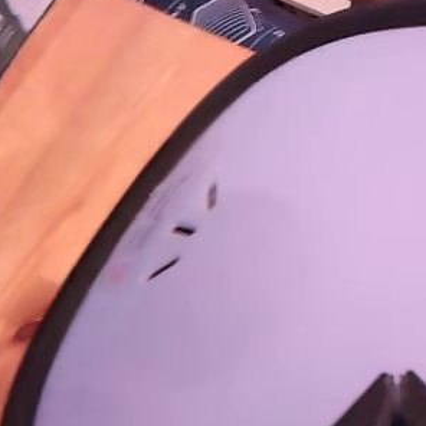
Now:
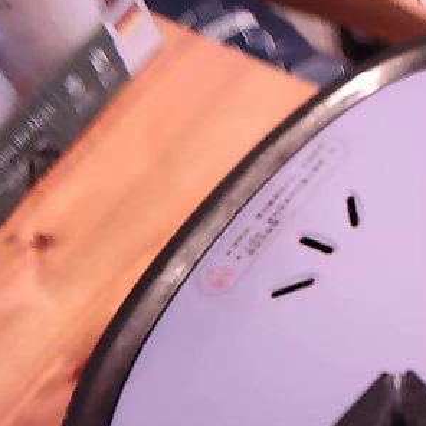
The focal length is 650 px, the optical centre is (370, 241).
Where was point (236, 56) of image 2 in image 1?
[134, 6]
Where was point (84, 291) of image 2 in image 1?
[11, 258]
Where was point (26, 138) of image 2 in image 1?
out of view
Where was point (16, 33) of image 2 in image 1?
out of view
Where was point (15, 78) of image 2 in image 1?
out of view
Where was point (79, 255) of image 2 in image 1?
[1, 223]
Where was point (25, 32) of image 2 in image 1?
out of view
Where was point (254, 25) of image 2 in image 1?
out of view
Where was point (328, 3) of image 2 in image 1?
out of view
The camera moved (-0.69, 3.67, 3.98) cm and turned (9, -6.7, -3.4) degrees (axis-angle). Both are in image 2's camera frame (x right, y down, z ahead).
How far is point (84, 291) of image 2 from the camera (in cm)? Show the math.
In image 1: (11, 258)
Lens distortion: small
Corrected for the turn = (11, 258) rotated by (-9, 6.7, 3.4) degrees = (97, 339)
Disparity in y = 339 − 291 = 48 px
Pixels from centre = 339 − 241 = 98 px
Depth = (focal length × move down − pixels from centre × move ahead) ÷ disparity = (650 × 3.67 − 98 × 3.98) ÷ 48 = (2385.5 − 390.04) ÷ 48 = 1995.46 ÷ 48 = 41.6 cm
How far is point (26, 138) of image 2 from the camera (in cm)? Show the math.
In image 1: out of view, so can't triangulate
Depth ≈ 42.9 cm
